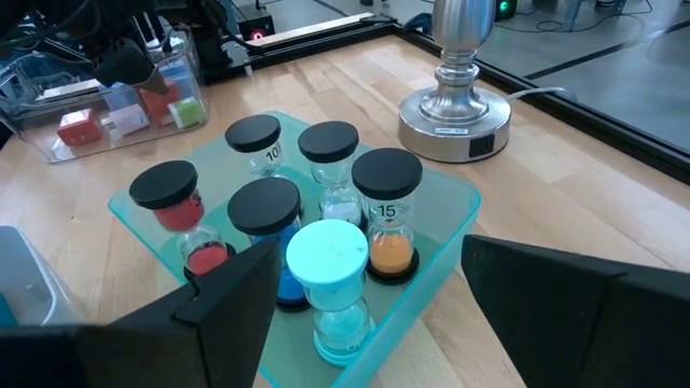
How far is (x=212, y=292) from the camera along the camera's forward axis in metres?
0.069

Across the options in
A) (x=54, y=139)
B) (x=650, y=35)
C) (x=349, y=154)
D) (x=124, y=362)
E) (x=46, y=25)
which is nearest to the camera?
(x=124, y=362)

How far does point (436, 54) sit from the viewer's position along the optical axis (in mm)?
621

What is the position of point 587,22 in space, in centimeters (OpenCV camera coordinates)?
(205.9, -144.3, 293.1)

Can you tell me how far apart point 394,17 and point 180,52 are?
17.69 inches

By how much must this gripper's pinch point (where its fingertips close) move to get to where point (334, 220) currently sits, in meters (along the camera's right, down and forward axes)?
(-0.016, -0.003, 0.093)

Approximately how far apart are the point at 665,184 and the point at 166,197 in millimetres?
431

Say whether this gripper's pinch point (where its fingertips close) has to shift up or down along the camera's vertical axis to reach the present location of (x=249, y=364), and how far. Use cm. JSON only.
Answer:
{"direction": "down", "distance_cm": 2.1}

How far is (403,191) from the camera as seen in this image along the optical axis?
0.217m

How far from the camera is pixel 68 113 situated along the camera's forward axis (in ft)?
1.758

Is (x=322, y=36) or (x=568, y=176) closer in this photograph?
(x=568, y=176)

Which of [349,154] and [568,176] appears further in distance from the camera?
[568,176]

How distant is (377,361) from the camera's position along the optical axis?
8.60 inches

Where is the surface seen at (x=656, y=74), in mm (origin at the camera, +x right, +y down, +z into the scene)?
(1935, -730, 2149)

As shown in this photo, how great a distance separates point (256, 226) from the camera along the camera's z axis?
20.5 cm

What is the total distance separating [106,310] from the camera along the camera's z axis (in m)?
0.292

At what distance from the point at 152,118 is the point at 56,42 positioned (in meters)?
0.194

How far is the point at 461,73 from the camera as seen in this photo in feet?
1.199

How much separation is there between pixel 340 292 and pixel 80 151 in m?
0.500

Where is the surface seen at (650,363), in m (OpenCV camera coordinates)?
(0.043, 0.024, 0.049)

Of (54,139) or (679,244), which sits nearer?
(679,244)

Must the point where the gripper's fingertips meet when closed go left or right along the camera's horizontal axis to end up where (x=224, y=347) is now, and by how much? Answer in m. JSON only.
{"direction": "left", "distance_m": 0.034}

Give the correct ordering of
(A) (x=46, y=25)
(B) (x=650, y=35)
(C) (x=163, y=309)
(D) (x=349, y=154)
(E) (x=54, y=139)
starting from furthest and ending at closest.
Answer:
(B) (x=650, y=35) → (E) (x=54, y=139) → (A) (x=46, y=25) → (D) (x=349, y=154) → (C) (x=163, y=309)

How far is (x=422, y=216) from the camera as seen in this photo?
1.007 ft

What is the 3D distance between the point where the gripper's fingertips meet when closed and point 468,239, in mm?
27

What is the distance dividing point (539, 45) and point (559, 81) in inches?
25.24

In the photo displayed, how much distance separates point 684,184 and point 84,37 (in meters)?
0.636
